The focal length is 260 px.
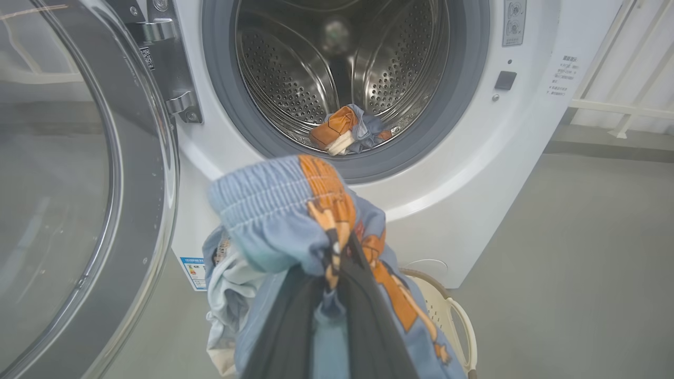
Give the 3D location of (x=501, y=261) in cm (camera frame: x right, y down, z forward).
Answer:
(41.0, 19.3, 63.5)

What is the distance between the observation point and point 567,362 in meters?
0.449

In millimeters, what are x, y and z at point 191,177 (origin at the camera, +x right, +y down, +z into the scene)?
(-200, -9, 352)

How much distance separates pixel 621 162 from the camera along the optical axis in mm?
1098

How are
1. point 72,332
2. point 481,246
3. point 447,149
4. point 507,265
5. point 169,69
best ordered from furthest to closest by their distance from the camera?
point 507,265 > point 481,246 > point 447,149 > point 169,69 > point 72,332

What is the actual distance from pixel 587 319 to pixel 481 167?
1.519ft

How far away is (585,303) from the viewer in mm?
545

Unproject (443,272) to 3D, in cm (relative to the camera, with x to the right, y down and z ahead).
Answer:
(21.7, 18.0, 52.4)

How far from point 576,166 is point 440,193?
108.2 cm

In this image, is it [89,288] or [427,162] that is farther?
[427,162]

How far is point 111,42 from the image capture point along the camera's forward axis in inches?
7.18

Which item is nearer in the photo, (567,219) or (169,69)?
(169,69)

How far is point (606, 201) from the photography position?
862mm

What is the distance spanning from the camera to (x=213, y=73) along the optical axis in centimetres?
28.6

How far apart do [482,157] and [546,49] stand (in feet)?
0.482

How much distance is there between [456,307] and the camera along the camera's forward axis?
0.407 metres

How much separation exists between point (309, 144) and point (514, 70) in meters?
0.303

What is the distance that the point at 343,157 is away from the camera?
0.411 metres

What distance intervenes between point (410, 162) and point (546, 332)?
0.460 meters

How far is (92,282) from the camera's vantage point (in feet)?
0.604

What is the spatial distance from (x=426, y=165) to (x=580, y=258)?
23.84 inches

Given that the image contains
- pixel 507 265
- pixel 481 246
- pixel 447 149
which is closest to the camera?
pixel 447 149

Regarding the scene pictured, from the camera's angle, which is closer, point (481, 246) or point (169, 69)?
point (169, 69)
